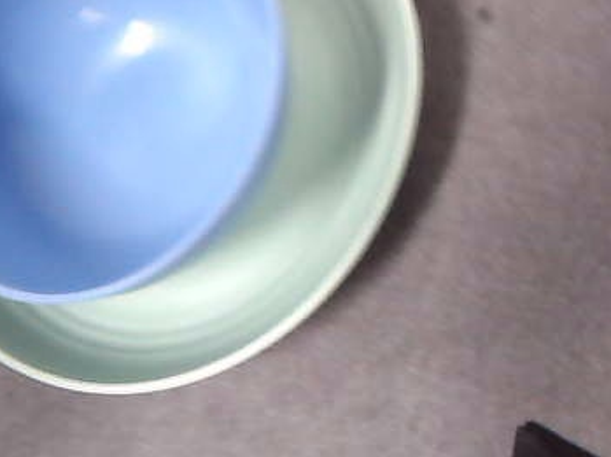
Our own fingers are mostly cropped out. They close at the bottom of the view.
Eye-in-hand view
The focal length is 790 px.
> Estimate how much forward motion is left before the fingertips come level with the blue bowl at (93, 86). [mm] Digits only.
207
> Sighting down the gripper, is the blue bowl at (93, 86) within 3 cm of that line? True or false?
false
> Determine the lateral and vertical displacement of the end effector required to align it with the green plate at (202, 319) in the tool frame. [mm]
left: 8 and down: 47
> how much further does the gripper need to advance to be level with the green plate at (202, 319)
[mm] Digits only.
145
